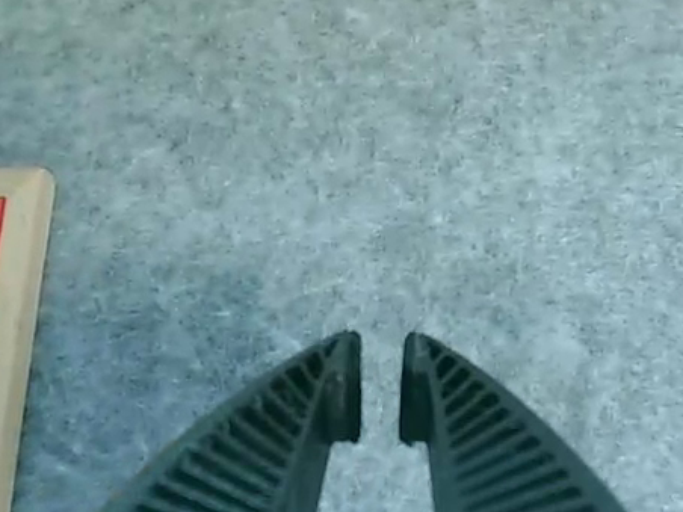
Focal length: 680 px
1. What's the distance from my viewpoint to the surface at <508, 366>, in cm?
The surface at <508, 366> has a depth from the camera of 18.7 cm.
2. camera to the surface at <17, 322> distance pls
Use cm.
Along the camera's viewing axis, the surface at <17, 322> is 19.4 cm out.
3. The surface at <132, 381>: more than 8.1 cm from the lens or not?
Yes
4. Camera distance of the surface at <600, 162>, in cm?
The surface at <600, 162> has a depth from the camera of 20.2 cm.
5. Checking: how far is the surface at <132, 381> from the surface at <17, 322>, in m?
The estimated distance from the surface at <17, 322> to the surface at <132, 381> is 0.034 m.
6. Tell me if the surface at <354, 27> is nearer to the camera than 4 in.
No
